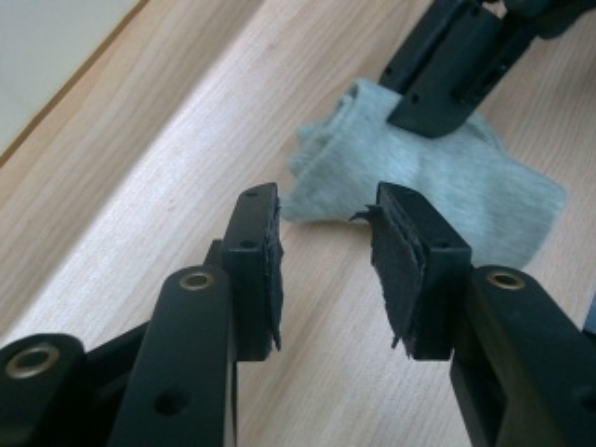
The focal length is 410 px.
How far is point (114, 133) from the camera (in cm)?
15.8
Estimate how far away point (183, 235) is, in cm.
14.8
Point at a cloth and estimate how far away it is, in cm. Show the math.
Pixel: (496, 200)
Edges: (300, 144), (561, 204)
Apparent size = √((561 - 300)² + (204 - 144)²) = 268 px
Actual size ≈ 8.3 cm
Depth = focal length × actual size / apparent size = 410 × 8.3 / 268 = 12.7 cm
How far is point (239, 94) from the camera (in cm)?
16.7
